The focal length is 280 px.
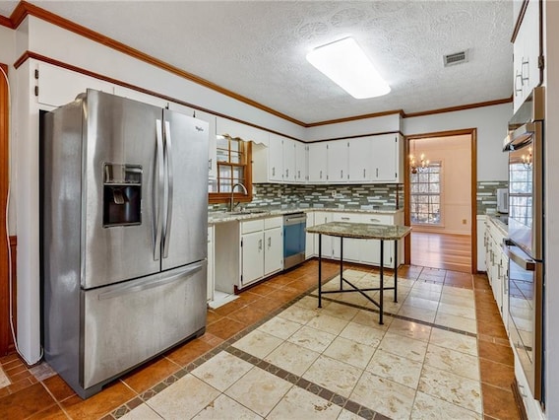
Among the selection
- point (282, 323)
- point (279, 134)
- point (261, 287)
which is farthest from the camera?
point (279, 134)

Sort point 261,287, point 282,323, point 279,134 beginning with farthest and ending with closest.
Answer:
point 279,134, point 261,287, point 282,323

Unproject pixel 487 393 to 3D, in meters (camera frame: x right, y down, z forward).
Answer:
(1.26, 1.12, 1.76)

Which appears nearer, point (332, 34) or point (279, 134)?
point (332, 34)

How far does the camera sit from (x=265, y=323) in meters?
2.65

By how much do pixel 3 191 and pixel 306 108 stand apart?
3693mm

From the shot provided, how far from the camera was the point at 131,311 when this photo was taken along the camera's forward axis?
1.85 metres

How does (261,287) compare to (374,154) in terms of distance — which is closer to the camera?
(261,287)

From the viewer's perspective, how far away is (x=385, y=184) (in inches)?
194

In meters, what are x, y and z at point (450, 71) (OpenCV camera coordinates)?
(1.81, -1.47, 3.07)

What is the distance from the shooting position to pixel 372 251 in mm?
4478

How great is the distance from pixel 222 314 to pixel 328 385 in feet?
4.50

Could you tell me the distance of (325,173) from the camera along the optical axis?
5218 mm

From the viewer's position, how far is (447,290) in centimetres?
357

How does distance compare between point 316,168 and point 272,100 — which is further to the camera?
point 316,168

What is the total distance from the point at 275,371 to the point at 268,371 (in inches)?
1.9

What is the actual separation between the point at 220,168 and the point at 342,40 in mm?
2381

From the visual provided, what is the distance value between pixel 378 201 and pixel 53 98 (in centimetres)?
452

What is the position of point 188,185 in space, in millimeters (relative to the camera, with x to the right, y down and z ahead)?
(-716, -188, 2203)

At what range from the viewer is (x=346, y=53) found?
2.44 m

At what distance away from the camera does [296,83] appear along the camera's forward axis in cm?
334

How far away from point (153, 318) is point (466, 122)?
482 centimetres

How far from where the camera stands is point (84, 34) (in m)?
2.17
